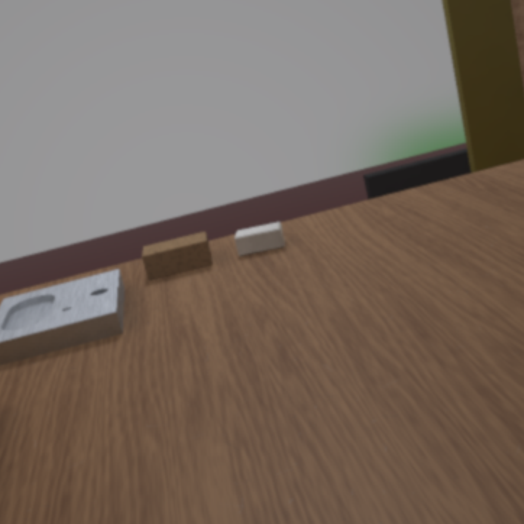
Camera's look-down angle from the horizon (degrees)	17 deg
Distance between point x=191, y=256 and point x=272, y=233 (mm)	85 mm
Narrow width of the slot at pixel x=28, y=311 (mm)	45 mm
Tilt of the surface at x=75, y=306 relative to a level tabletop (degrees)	1 deg
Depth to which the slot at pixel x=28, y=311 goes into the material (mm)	6 mm
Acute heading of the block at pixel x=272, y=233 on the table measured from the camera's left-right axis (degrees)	2 deg
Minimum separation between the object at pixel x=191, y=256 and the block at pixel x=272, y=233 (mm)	27 mm
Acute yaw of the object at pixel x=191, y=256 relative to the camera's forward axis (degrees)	88 deg
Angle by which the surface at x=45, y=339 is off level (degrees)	89 deg
